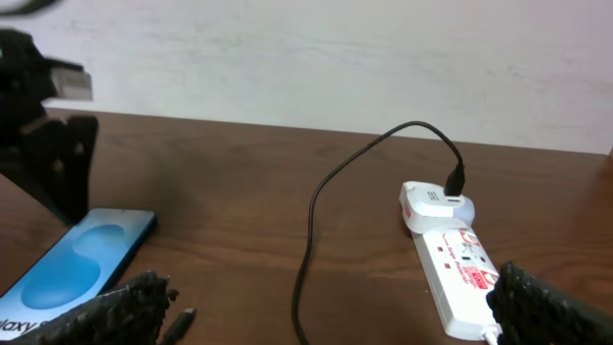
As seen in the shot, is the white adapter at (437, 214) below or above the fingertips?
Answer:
above
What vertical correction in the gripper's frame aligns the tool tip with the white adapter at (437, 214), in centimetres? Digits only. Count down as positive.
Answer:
+10.2
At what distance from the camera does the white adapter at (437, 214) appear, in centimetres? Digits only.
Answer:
34.3
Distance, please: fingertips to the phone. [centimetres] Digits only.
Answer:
28.9
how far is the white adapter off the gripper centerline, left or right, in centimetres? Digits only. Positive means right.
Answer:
+11.8
